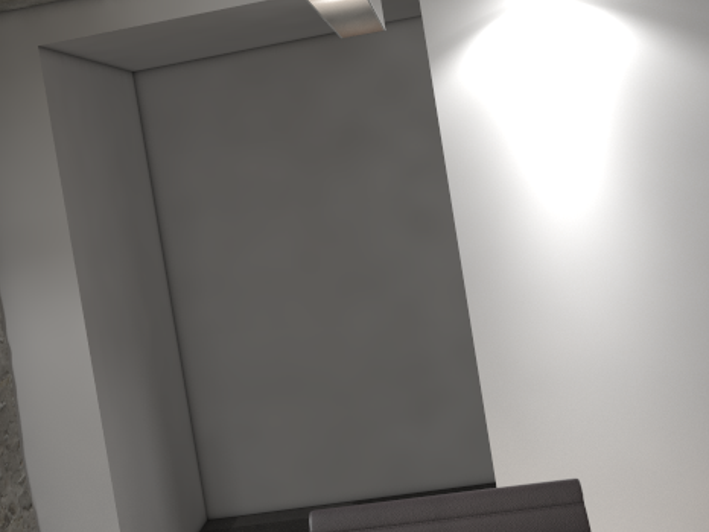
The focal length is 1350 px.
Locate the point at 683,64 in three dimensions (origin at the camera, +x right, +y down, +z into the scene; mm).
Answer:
(1050, -645, 4360)

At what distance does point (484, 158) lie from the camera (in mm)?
4431

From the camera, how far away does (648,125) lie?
438 centimetres

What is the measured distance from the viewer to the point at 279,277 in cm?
589

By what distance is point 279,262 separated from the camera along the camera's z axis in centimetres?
589

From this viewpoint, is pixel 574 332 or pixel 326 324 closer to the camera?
pixel 574 332

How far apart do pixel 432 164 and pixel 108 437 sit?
1945 mm

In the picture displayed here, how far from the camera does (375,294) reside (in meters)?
5.87

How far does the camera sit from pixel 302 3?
185 inches

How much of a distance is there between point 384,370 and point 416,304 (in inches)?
12.5

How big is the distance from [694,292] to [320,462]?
212 cm

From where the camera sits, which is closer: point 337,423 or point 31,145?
point 31,145

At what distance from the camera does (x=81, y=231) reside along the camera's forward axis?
470 cm

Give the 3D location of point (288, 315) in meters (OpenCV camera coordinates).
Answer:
(-0.29, 0.22, 5.90)

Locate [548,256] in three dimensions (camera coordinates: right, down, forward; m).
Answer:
(0.63, -0.03, 4.44)

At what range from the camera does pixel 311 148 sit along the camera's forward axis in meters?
5.84

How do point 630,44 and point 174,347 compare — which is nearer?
point 630,44

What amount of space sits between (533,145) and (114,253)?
1681mm

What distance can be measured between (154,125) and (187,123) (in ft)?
0.49

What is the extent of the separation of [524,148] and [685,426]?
104 cm

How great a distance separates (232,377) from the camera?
19.5 ft
